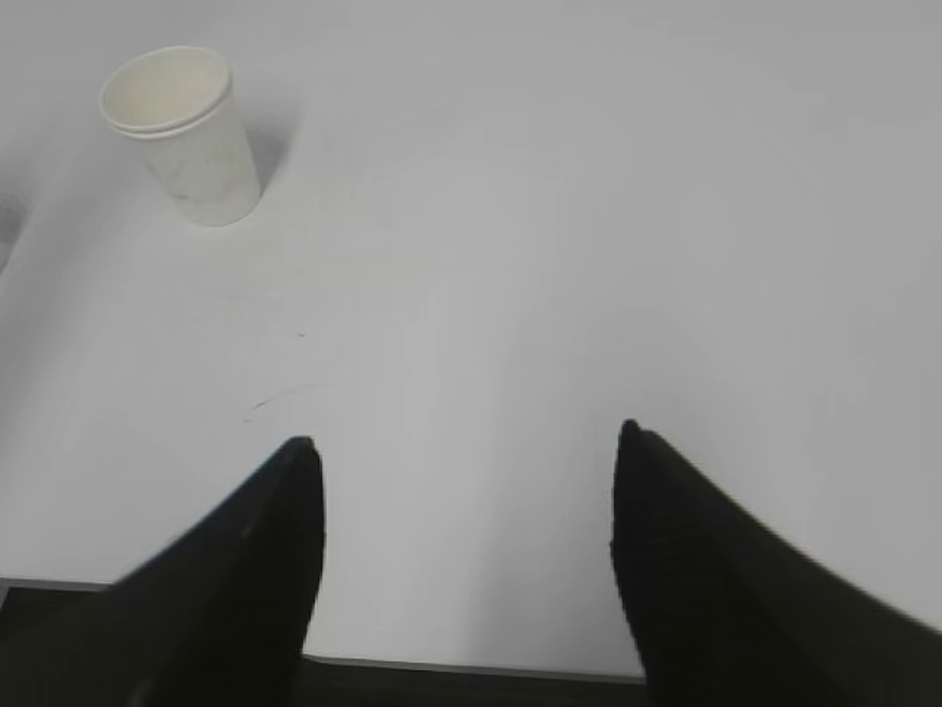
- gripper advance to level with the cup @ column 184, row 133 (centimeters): 31.0
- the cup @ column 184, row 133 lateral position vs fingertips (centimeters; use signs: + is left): +14.8
